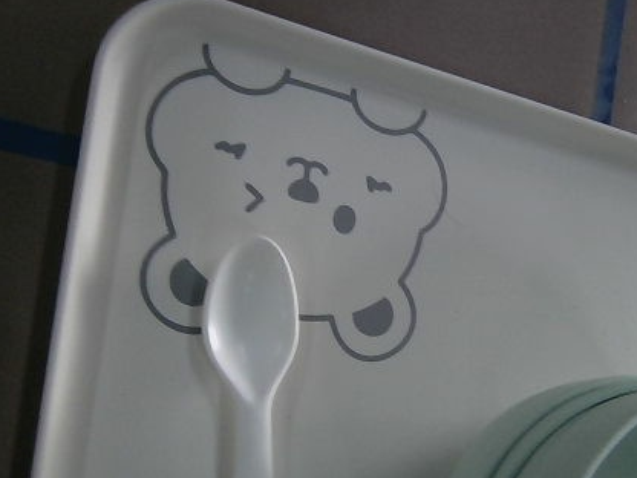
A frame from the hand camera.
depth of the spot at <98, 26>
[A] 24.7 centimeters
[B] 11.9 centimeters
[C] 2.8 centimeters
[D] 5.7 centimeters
[A]
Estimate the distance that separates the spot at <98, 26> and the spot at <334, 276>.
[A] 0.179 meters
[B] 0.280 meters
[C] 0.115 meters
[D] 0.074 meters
[C]
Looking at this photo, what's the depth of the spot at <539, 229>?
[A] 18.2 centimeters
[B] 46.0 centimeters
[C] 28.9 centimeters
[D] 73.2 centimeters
[C]
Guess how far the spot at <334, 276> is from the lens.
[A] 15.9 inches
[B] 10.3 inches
[B]
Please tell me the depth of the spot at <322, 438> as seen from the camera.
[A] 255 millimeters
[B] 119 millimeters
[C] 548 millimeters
[A]
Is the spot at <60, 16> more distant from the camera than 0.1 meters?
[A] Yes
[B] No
[A]
